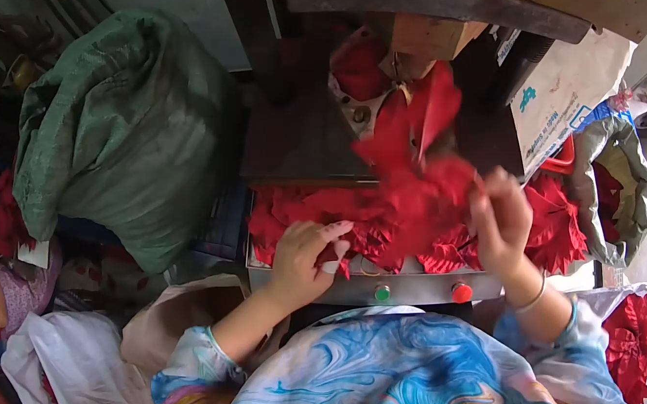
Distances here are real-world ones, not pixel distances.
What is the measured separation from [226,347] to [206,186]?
32.3 centimetres

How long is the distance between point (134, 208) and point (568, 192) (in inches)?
35.81

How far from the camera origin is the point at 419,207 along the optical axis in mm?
287

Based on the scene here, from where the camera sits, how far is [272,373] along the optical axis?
281 mm

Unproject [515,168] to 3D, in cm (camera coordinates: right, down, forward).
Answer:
(32.4, -5.2, 42.9)

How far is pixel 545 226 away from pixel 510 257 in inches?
12.16

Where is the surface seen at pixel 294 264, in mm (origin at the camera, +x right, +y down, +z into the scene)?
(-33, 72, 336)

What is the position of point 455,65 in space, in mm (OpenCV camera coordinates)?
(214, -222, 417)

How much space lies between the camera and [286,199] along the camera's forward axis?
540mm

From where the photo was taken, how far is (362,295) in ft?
1.794

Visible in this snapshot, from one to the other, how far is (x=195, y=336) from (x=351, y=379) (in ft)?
0.720

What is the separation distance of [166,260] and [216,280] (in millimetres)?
151

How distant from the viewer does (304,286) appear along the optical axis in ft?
1.160

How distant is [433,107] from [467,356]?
26.3cm

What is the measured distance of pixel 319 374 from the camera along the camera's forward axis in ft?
0.906

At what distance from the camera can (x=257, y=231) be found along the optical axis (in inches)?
20.84

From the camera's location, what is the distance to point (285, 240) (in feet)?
1.240

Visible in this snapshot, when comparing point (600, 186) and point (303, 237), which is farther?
point (600, 186)

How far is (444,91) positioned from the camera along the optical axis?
26.8cm
